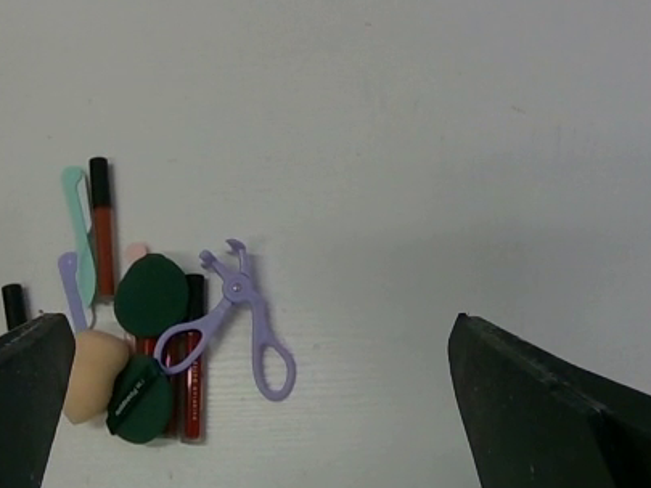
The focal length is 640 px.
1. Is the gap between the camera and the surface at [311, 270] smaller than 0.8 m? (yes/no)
Yes.
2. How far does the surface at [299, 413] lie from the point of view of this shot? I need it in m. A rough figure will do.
The camera is 0.37 m from the surface at [299, 413].
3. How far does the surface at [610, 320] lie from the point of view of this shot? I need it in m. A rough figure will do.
Close to 0.38 m.
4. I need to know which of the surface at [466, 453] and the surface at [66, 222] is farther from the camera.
The surface at [66, 222] is farther.
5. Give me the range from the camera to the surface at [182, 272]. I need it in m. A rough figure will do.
Estimated at 0.38 m.
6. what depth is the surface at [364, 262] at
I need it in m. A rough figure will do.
0.40 m or so.
